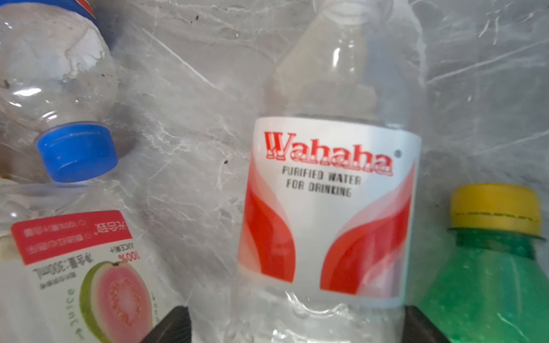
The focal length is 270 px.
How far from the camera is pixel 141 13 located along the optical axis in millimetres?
178

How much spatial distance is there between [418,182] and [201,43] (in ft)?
0.469

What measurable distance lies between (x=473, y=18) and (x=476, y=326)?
0.129 m

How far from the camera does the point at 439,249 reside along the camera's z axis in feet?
0.406

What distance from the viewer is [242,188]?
152 millimetres

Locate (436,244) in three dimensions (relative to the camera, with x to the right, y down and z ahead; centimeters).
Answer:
(7.8, 3.3, 12.4)

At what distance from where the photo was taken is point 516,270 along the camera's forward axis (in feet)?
0.293

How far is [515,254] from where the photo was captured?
0.302 ft

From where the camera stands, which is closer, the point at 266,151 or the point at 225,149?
the point at 266,151

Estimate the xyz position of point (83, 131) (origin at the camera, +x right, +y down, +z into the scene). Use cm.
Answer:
(-9.4, -1.9, 14.1)

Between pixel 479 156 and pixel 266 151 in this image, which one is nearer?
pixel 266 151

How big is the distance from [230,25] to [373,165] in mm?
127

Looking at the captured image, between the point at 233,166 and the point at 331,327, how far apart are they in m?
0.098

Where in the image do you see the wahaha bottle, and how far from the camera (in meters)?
(328, 199), 0.078 meters

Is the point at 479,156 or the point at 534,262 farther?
the point at 479,156

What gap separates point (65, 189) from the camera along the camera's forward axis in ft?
0.465

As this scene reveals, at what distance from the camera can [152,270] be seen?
161 mm

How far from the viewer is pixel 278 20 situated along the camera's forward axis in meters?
0.152
